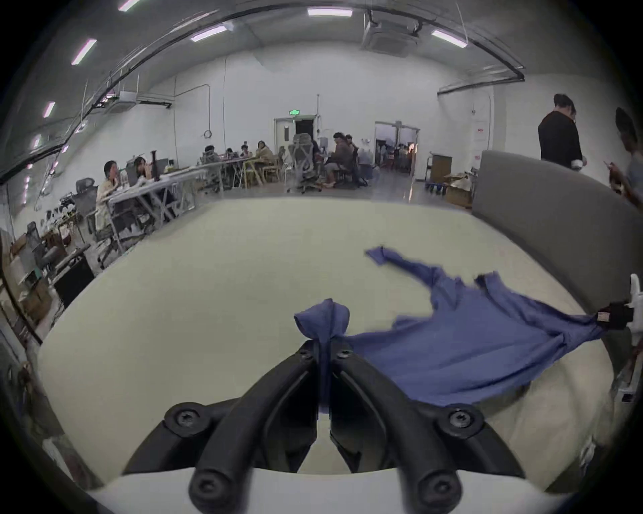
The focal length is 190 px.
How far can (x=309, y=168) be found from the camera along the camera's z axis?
132.27 inches

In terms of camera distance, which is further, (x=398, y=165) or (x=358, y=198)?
(x=398, y=165)

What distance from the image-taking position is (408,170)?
20.833 feet

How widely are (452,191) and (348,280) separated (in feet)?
15.328

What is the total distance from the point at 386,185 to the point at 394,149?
93.73 inches

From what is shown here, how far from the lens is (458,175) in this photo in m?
3.881

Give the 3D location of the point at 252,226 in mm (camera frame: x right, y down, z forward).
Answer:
(-307, -139, 797)

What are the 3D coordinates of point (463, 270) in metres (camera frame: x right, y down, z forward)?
(0.459, 0.043, 0.507)

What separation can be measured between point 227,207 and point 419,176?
291.87 inches

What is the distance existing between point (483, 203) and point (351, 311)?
128.5cm

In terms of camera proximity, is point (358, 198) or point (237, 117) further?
point (237, 117)

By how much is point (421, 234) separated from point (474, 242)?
0.944ft

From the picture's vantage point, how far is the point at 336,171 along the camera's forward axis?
392.5cm

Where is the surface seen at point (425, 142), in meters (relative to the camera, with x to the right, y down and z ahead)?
(3.876, -4.328, 5.626)

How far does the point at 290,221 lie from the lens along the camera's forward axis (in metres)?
0.838

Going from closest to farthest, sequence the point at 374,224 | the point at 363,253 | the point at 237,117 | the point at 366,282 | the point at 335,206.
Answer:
1. the point at 366,282
2. the point at 363,253
3. the point at 374,224
4. the point at 335,206
5. the point at 237,117

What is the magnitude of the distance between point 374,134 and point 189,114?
719.6 centimetres

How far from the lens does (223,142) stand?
5.658 m

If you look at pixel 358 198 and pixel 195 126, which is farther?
pixel 195 126

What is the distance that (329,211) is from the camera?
0.966m

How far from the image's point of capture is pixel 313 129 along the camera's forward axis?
5624 millimetres

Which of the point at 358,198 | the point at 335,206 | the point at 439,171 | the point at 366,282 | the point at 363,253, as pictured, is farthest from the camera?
the point at 439,171

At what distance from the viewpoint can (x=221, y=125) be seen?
531.0cm
